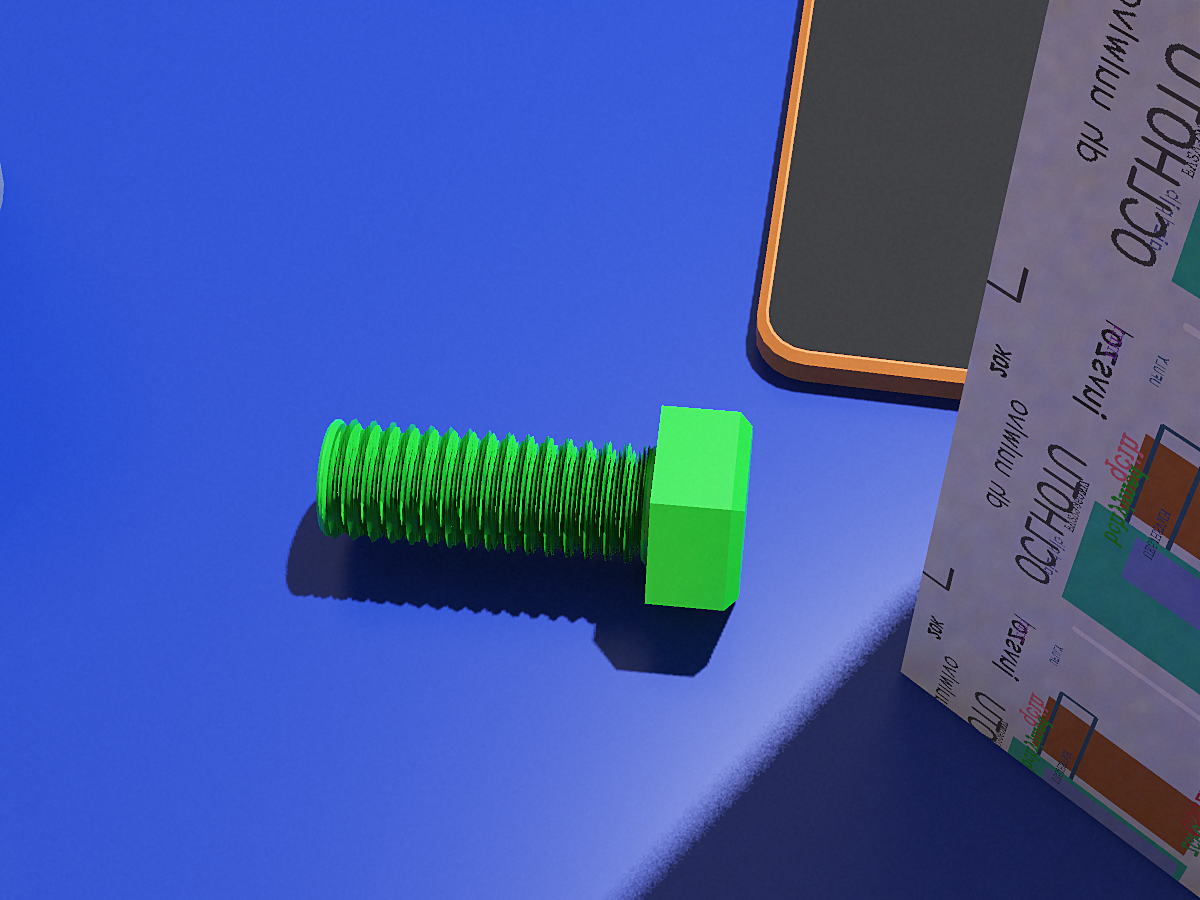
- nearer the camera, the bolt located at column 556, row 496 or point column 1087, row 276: point column 1087, row 276
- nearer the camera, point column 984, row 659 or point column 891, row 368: point column 984, row 659
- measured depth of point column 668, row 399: 0.354 m
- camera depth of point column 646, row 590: 0.313 m
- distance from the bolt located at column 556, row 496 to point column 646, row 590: 0.021 m
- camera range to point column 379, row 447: 0.322 m
